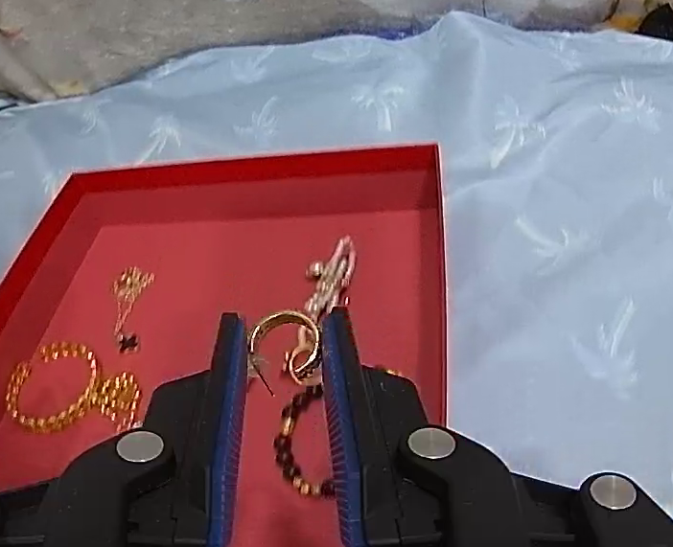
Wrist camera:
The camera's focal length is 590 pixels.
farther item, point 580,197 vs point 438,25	point 438,25
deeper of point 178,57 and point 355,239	point 178,57
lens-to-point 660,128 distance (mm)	330
